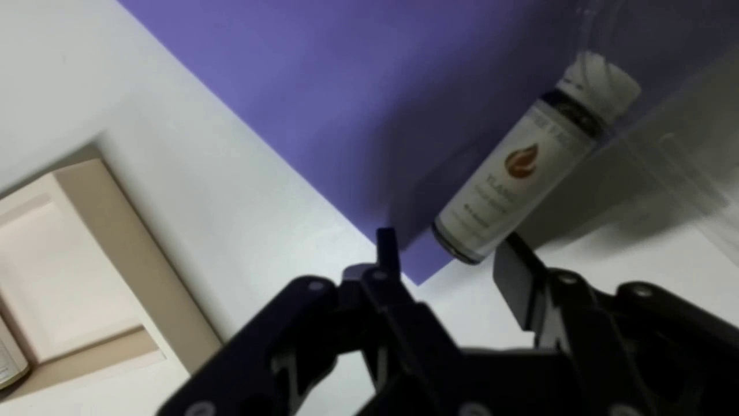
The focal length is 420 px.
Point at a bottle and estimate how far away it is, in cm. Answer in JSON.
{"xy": [555, 134], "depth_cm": 12.9}
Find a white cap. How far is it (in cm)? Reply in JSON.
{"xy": [596, 82], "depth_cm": 13.6}
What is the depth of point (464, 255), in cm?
14.7
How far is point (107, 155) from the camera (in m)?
0.195
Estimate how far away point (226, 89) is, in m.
0.173
